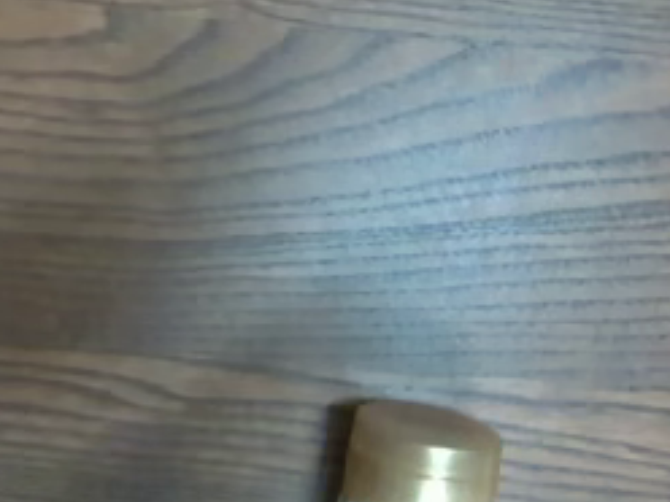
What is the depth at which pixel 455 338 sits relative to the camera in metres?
0.32

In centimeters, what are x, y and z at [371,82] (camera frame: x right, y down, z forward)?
(1.3, -6.1, 31.2)

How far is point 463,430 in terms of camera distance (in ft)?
0.95

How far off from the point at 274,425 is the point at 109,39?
0.485ft

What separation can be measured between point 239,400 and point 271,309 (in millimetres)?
34

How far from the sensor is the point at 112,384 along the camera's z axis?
0.997 feet

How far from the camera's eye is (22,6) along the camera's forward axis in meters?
0.30

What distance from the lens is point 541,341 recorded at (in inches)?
12.50

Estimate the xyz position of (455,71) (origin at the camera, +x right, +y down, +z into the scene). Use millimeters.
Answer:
(43, -65, 315)

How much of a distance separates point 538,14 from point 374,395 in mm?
149

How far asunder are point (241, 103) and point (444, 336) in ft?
0.36

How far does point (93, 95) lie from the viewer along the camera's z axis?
0.30m

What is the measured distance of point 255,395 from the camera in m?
0.31

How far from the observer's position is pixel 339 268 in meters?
0.31

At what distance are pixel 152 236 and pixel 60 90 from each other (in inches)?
2.40

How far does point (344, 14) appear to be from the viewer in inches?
12.26

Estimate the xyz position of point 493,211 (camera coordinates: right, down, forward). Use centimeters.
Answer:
(5.6, -1.4, 31.6)

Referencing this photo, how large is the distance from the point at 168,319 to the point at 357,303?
0.218 ft
